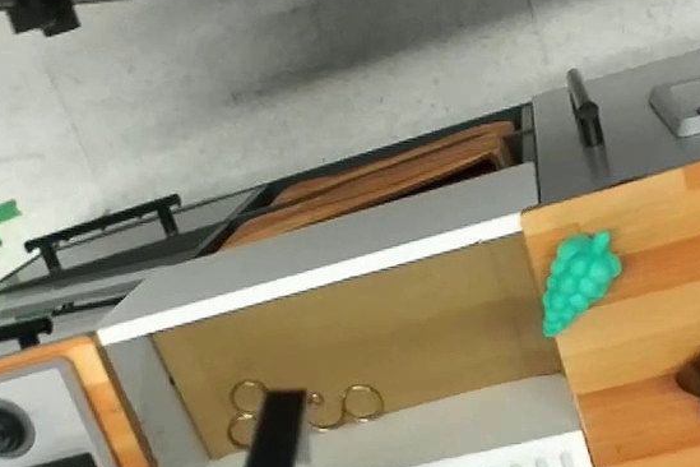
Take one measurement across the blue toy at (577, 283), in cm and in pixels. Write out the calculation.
Real span ~ 4.0 cm
Edge pixels: (555, 257), (595, 304)
Span in the image = sqrt((595 - 555)**2 + (304 - 257)**2) = 62 px
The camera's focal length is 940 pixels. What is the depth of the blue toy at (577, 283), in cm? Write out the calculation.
Distance from the camera = focal length * real span / span in the image = 940 * 4.0 / 62 = 60.6 cm
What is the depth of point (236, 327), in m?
0.778
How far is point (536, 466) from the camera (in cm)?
68.7
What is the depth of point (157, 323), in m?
0.713
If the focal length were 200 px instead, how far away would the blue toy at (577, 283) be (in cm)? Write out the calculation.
Distance from the camera = focal length * real span / span in the image = 200 * 4.0 / 62 = 12.9 cm
